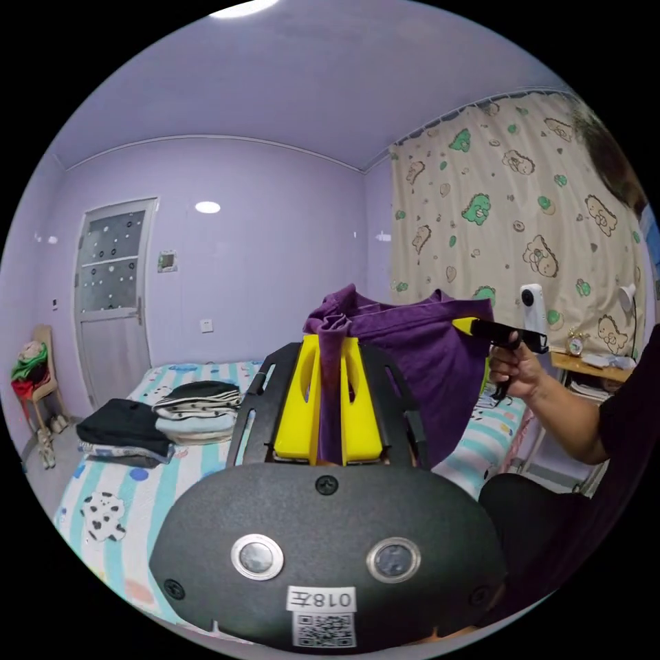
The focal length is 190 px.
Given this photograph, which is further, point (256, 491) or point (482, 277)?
point (482, 277)

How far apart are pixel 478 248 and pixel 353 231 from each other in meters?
1.439

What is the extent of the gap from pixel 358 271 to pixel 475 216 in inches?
55.67

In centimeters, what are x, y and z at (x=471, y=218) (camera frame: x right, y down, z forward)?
(104.4, -87.3, 106.7)

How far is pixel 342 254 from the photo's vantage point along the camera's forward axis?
6.922 feet

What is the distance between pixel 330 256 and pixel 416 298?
1.022 m

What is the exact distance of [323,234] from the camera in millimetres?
1967

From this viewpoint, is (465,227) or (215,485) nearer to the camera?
(215,485)

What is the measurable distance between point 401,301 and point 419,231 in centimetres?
70.5

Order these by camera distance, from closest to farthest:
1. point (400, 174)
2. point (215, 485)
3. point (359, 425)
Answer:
point (215, 485)
point (359, 425)
point (400, 174)

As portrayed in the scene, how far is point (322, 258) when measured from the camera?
2015mm

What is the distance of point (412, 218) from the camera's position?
1550mm

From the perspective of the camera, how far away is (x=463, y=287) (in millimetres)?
1259

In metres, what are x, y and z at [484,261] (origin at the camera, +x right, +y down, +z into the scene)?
(1.081, -0.529, 1.068)

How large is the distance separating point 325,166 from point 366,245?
113.2 centimetres

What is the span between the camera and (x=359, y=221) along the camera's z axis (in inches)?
83.14

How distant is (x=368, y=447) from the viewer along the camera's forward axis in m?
0.063

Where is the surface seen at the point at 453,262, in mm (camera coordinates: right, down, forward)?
(956, -582, 1293)

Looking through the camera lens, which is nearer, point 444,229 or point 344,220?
point 444,229

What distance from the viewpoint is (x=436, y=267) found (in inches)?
56.77

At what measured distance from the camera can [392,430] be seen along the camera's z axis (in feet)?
0.224

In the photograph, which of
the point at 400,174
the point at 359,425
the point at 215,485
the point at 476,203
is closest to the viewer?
the point at 215,485

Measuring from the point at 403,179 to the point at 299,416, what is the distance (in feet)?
7.486
